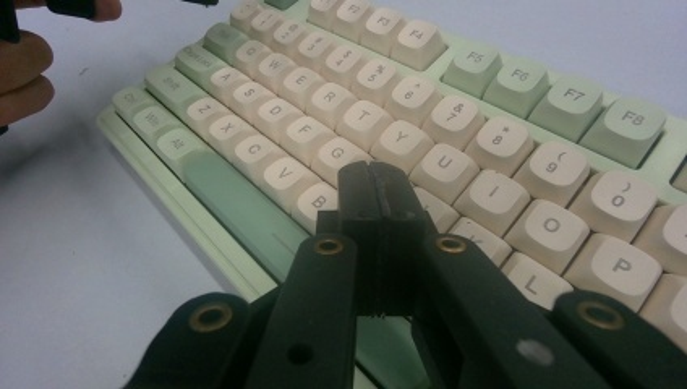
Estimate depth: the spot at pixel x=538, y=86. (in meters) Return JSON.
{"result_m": 0.125}
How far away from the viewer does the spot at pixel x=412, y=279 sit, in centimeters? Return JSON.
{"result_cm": 8.1}
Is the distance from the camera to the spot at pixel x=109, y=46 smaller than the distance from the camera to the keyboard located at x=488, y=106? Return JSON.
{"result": false}
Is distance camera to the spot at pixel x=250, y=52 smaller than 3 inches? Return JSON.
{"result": false}
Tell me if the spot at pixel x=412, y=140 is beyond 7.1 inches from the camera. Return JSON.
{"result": false}
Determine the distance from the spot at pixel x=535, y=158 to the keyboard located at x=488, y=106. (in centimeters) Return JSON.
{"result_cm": 3.2}
